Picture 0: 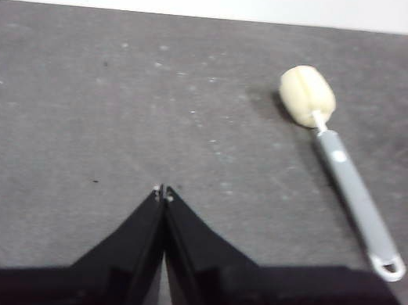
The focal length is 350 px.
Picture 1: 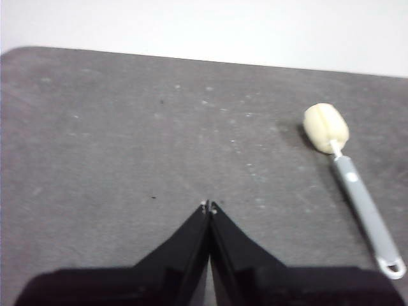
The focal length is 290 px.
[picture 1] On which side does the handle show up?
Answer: right
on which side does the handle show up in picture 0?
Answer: right
